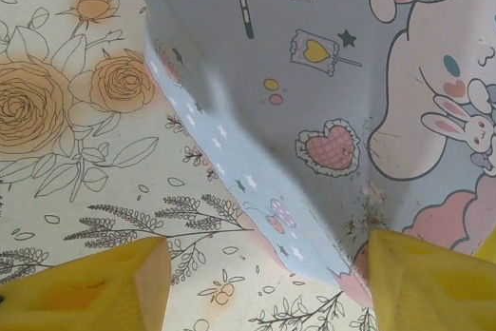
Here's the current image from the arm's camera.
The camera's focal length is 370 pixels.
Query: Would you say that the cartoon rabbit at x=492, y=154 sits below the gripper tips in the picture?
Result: No.
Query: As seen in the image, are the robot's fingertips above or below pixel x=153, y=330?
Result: In the image, the robot's fingertips are above pixel x=153, y=330.
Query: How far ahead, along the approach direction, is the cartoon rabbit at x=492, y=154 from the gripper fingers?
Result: About 0.032 meters.
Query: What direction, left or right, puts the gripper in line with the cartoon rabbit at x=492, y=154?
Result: Right for the cartoon rabbit at x=492, y=154.
